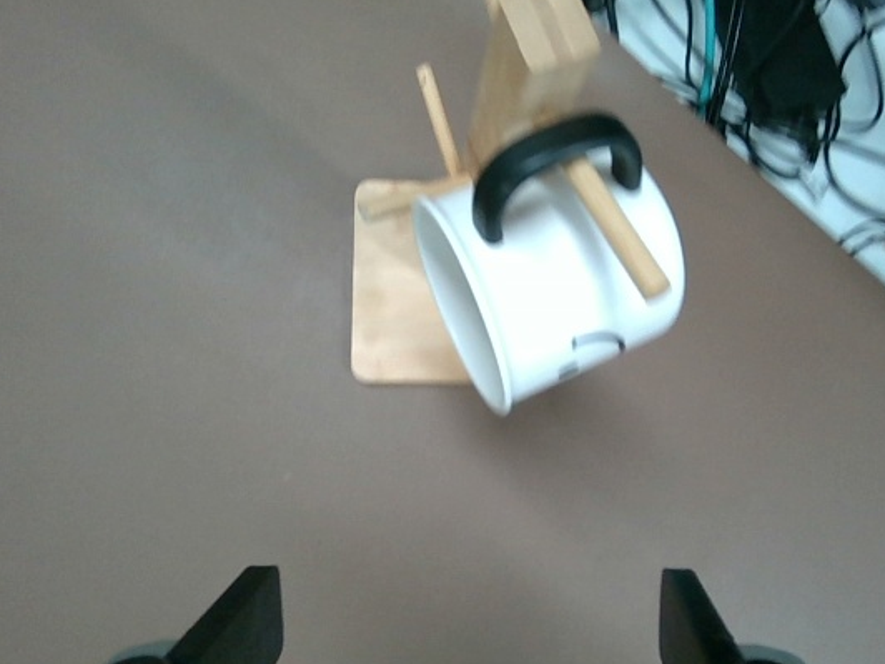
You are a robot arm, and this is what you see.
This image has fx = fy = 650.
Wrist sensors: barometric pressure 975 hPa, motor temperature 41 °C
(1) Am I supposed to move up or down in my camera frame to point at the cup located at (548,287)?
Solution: Up.
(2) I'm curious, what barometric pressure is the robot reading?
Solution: 975 hPa
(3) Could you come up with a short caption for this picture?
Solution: A white mug with a black handle hangs from a wooden mug rack as a gripper hovers nearby.
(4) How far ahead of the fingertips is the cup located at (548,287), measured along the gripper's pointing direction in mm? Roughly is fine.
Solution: 78 mm.
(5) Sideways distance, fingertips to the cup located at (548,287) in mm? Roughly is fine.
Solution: Right by 24 mm.
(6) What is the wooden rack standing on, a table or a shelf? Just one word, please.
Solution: Table
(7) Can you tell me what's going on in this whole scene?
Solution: A wooden rack with pegs stands on a plain brownish surface, and a white mug hangs from one of its pegs by a black handle. Two dark gripper fingers show at the bottom edge, and a tangle of cables lies beyond the surface in the upper right corner.
